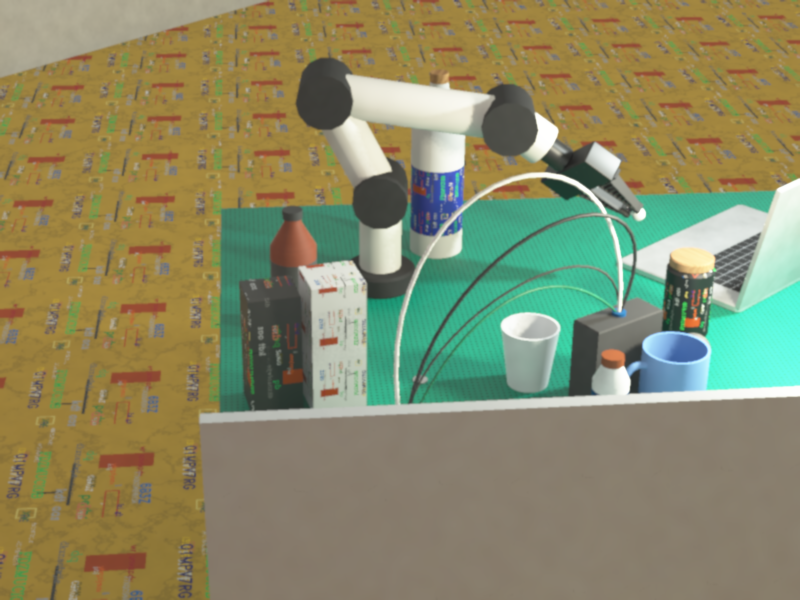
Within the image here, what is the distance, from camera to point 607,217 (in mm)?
1915

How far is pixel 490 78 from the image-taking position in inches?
207.43

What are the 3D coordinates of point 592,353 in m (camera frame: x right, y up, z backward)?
(0.261, -0.073, -2.006)

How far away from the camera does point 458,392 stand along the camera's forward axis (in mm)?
2083

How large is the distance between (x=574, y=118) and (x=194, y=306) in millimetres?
1771

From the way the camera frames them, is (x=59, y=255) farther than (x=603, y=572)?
Yes

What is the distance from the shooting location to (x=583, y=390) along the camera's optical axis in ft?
6.702

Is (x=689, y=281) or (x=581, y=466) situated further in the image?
(x=689, y=281)

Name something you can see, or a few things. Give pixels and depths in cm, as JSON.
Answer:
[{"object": "jar", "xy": [688, 291], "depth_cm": 217.9}, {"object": "bottle", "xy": [436, 185], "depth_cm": 242.2}]

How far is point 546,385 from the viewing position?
2096 millimetres

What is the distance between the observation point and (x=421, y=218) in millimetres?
2457

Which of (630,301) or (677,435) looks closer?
(677,435)

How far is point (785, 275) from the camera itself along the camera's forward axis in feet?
7.754

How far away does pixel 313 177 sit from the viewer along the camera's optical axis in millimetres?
4412

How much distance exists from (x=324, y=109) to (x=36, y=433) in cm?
125.1

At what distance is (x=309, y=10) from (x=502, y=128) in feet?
13.005

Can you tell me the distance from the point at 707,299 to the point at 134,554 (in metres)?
1.192

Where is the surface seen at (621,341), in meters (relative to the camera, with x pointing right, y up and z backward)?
(0.303, -0.057, -2.019)
